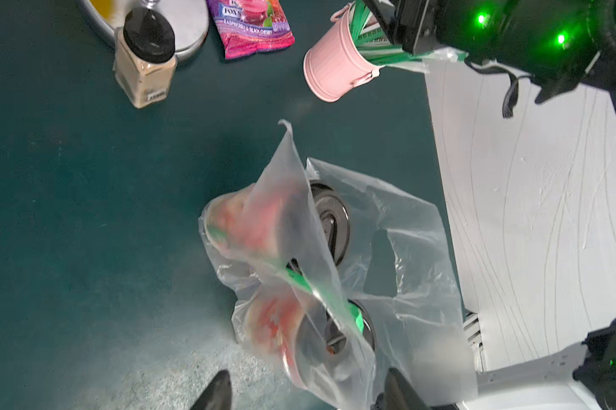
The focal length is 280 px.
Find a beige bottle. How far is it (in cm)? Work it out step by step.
Pixel: (146, 48)
Edge pixels: (141, 107), (149, 8)
Apparent size = √((149 − 141)² + (107 − 8)²) = 99 px
Physical size ≈ 9.7 cm
Depth = focal length × physical size / apparent size = 280 × 9.7 / 99 = 27.4 cm
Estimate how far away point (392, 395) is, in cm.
8.7
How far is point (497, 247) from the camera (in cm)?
65.9
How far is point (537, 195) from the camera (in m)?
0.582
